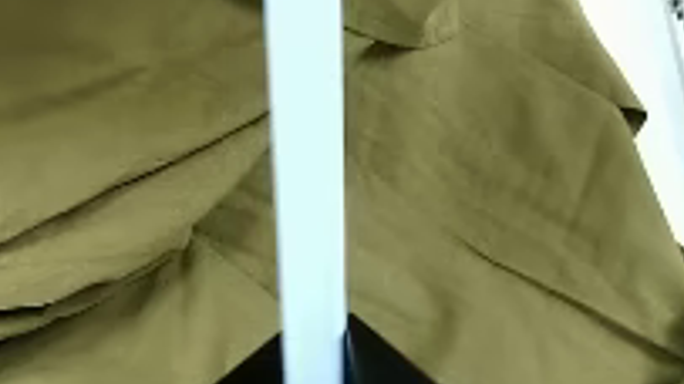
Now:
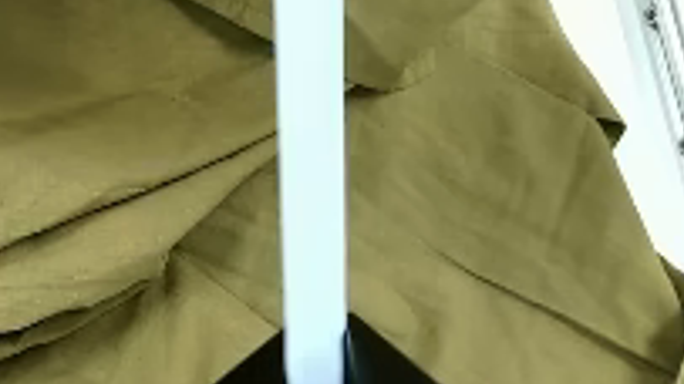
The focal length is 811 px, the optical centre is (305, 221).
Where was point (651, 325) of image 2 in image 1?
[670, 314]
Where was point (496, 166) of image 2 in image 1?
[516, 152]
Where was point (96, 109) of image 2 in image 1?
[117, 87]
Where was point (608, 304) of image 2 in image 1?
[626, 293]
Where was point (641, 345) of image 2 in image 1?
[660, 334]
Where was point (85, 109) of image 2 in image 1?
[107, 87]
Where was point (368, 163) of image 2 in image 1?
[388, 147]
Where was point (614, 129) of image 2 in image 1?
[635, 117]
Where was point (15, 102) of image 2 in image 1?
[36, 78]
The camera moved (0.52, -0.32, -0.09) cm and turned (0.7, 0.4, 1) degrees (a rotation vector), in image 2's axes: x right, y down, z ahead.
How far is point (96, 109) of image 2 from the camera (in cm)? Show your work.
Match in image 1: (117, 87)
Lens distortion: small
With the camera's turn undone = (117, 87) rotated by (-0.7, -0.4, -1) degrees = (109, 100)
Shift in x = 109 − 96 = 13 px
Pixels from centre = 109 − 305 = -196 px
Depth = (focal length × move right − pixels from centre × move ahead) / shift = (811 × 0.52 − (-196) × (-0.09)) / 13 = (421.72 − 17.64) / 13 = 404.08 / 13 = 31.1 cm
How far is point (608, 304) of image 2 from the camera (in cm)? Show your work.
Match in image 1: (626, 293)
Lens distortion: small
With the camera's turn undone = (626, 293) rotated by (-0.7, -0.4, -1) degrees = (621, 297)
Shift in x = 621 − 608 = 13 px
Pixels from centre = 621 − 305 = 316 px
Depth = (focal length × move right − pixels from centre × move ahead) / shift = (811 × 0.52 − 316 × (-0.09)) / 13 = (421.72 − (-28.44)) / 13 = 450.16 / 13 = 34.6 cm
